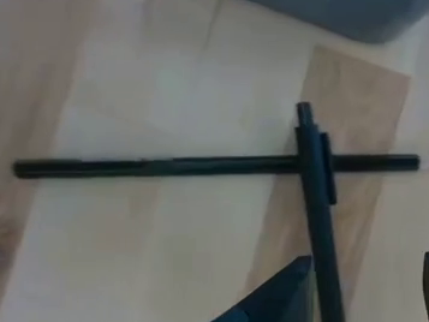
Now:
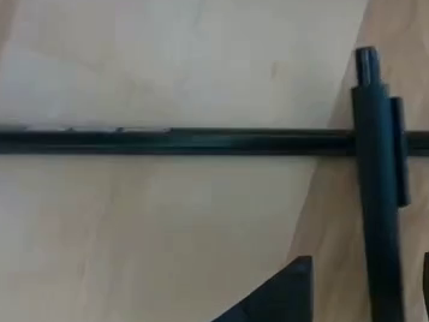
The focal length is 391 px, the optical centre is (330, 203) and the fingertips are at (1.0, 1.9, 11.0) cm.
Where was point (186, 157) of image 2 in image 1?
[184, 178]
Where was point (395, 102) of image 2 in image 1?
[324, 136]
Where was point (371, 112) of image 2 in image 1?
[308, 143]
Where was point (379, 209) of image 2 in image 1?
[319, 214]
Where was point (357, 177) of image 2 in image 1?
[301, 188]
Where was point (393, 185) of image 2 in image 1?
[324, 192]
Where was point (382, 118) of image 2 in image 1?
[315, 147]
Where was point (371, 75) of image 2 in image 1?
[307, 119]
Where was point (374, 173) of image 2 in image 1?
[313, 186]
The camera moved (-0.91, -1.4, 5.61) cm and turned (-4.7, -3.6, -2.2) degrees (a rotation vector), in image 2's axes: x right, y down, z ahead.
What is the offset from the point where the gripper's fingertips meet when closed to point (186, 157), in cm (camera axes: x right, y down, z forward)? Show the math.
Match in image 1: (184, 178)
Lens distortion: small
Corrected for the turn = (184, 178) rotated by (4.7, 3.6, 2.2) degrees = (212, 141)
Shift in x = 212 - 186 = 26 px
Pixels from centre = 212 - 330 = -118 px
Depth = (focal length × move right - pixels from centre × move ahead) / shift = (391 × (-0.91) - (-118) × 5.61) / 26 = (-355.81 - (-661.98)) / 26 = 306.17 / 26 = 11.8 cm
Right of the camera = (x - centre x) × depth / focal length = (186 - 330) × 11.8 / 391 = -4.3 cm
Down from the camera = (y - centre y) × depth / focal length = (157 - 203) × 11.8 / 391 = -1.4 cm
From the fingertips = (right, down, depth) - fingertips = (-4.3, -1.4, 11.8) - (1.0, 1.9, 11.0) = (-5.3, -3.3, 0.8) cm
Between the fingers? no
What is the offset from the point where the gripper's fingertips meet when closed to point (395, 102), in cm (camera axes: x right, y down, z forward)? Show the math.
Match in image 1: (324, 136)
Lens distortion: small
Corrected for the turn = (324, 136) rotated by (4.7, 3.6, 2.2) degrees = (352, 103)
Shift in x = 352 - 395 = -43 px
Pixels from centre = 352 - 330 = 22 px
Depth = (focal length × move right - pixels from centre × move ahead) / shift = (391 × (-0.91) - 22 × 5.61) / (-43) = (-355.81 - 123.42) / (-43) = -479.23 / (-43) = 11.1 cm
Right of the camera = (x - centre x) × depth / focal length = (395 - 330) × 11.1 / 391 = 1.8 cm
Down from the camera = (y - centre y) × depth / focal length = (102 - 203) × 11.1 / 391 = -2.9 cm
From the fingertips = (right, down, depth) - fingertips = (1.8, -2.9, 11.1) - (1.0, 1.9, 11.0) = (0.8, -4.8, 0.1) cm
Between the fingers? no
